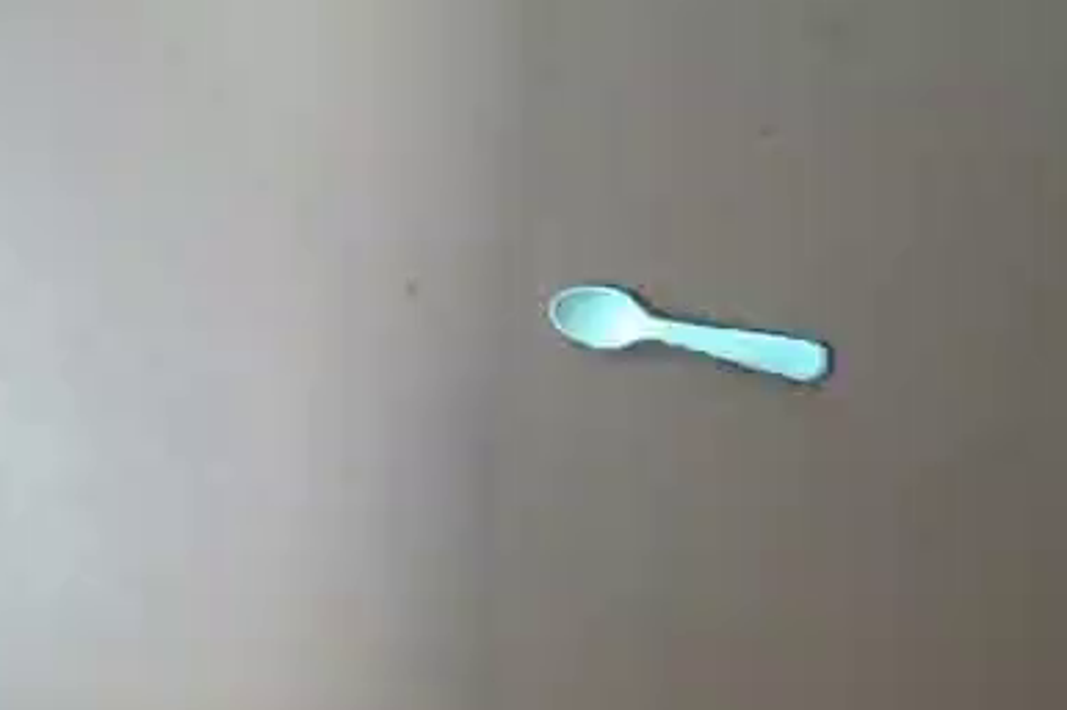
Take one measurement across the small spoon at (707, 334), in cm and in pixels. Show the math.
Real span ~ 16.1 cm
Endpoints: (547, 308), (831, 355)
Span in the image = sqrt((831 - 547)**2 + (355 - 308)**2) = 288 px
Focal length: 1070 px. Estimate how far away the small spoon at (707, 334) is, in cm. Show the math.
Distance = focal length * real span / span in the image = 1070 * 16.1 / 288 = 59.8 cm
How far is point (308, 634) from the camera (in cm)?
64.2
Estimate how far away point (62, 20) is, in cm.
56.6
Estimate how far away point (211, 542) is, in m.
0.630
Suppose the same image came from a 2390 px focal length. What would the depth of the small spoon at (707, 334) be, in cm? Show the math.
Distance = focal length * real span / span in the image = 2390 * 16.1 / 288 = 133.6 cm
